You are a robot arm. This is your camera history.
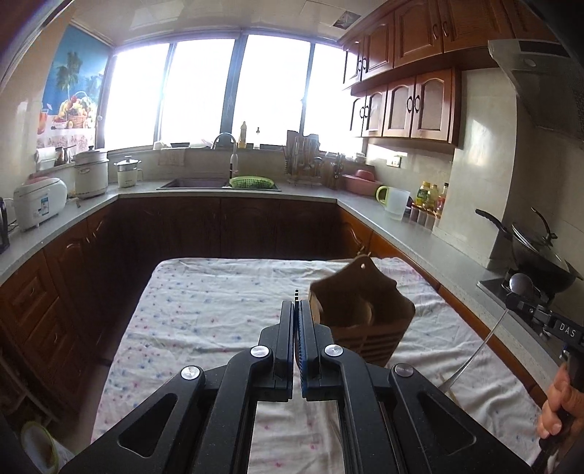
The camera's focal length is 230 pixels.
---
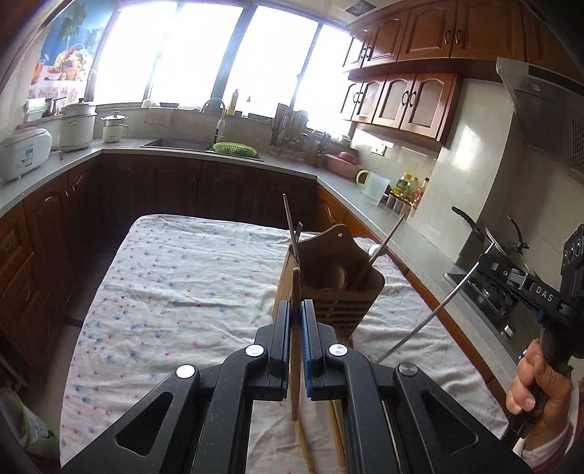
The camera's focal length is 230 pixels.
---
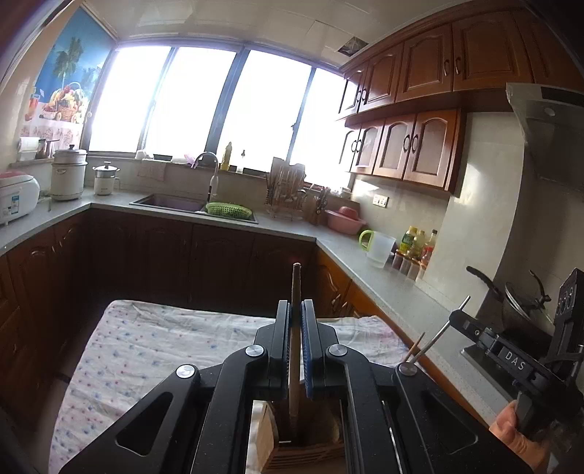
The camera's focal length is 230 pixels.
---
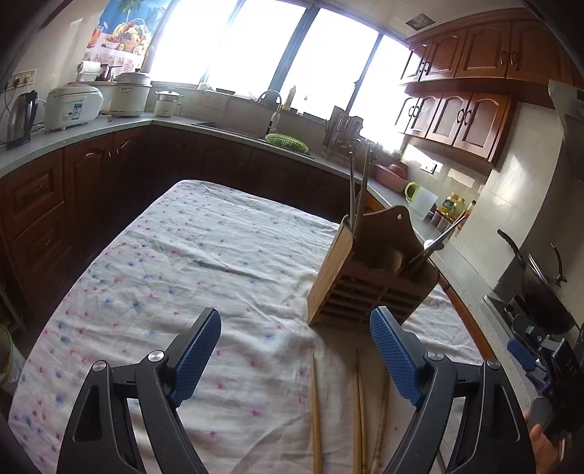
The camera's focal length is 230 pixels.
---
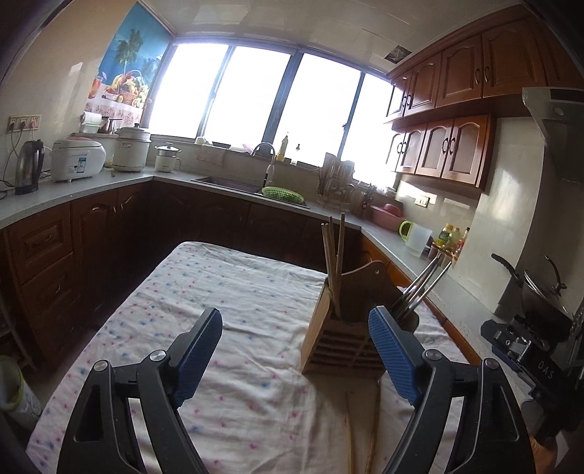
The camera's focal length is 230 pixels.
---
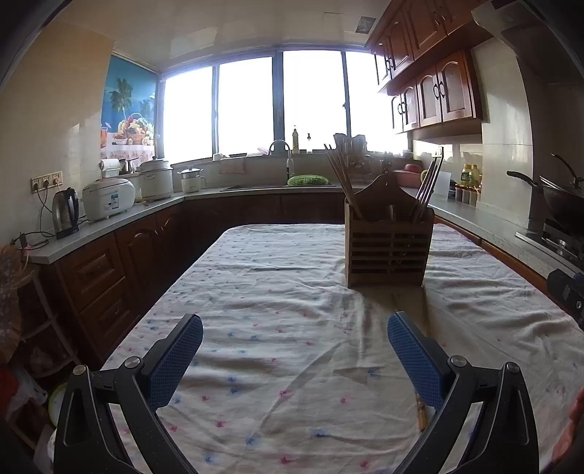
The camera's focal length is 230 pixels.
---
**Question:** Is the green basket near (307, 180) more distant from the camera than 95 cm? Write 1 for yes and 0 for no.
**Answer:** 1

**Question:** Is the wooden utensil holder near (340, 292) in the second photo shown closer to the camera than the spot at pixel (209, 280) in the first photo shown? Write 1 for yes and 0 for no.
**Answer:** 1

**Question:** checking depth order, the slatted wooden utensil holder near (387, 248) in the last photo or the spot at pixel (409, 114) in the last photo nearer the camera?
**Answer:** the slatted wooden utensil holder near (387, 248) in the last photo

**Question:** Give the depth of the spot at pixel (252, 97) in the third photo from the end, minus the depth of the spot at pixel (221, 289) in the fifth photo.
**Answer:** 100.3 cm

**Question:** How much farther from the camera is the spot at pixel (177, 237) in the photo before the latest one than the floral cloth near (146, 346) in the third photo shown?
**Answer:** 102.1 cm

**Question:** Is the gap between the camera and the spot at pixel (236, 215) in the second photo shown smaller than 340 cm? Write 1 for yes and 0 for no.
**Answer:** 1

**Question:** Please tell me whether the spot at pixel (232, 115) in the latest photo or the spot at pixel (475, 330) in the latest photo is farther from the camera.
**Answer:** the spot at pixel (232, 115) in the latest photo

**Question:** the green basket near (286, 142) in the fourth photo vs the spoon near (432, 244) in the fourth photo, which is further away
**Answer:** the green basket

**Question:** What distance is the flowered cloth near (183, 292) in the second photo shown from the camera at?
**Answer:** 36.4 cm

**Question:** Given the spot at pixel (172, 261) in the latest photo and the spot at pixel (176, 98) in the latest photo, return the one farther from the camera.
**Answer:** the spot at pixel (176, 98) in the latest photo

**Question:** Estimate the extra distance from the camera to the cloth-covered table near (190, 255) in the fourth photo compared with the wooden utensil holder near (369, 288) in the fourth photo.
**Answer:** 5.6 cm

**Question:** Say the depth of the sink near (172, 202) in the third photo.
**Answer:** 136.6 cm

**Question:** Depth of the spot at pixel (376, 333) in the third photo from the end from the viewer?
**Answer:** 10.3 cm

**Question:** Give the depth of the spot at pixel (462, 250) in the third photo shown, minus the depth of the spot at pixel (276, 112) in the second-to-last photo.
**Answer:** -103.0 cm

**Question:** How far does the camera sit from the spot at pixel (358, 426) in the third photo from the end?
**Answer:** 18.4 cm

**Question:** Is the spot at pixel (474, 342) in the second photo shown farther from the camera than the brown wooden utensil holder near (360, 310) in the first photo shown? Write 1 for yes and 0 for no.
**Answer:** 1

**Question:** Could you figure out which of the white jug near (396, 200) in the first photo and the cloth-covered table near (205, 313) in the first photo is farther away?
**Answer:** the white jug

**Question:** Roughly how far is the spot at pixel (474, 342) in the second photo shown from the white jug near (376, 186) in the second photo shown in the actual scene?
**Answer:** 93.4 cm

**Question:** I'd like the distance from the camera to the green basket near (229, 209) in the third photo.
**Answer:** 126.2 cm

